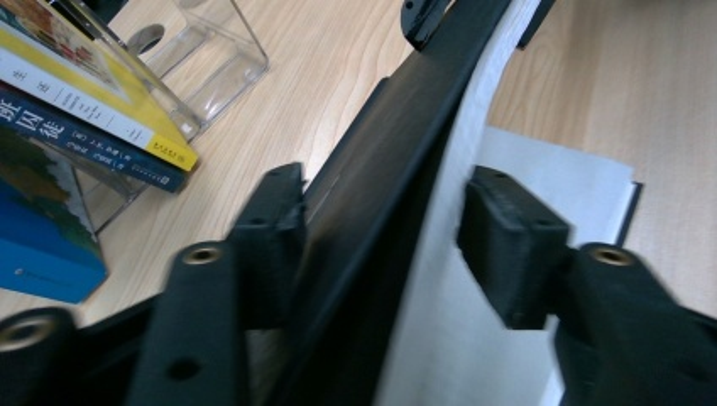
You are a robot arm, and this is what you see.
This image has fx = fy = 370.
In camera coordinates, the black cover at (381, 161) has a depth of 106 millimetres.
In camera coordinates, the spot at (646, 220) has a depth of 185 millimetres.
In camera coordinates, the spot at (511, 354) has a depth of 173 millimetres.
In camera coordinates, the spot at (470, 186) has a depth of 95 millimetres.
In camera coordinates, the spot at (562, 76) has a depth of 238 millimetres.
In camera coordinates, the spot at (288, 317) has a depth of 84 millimetres.
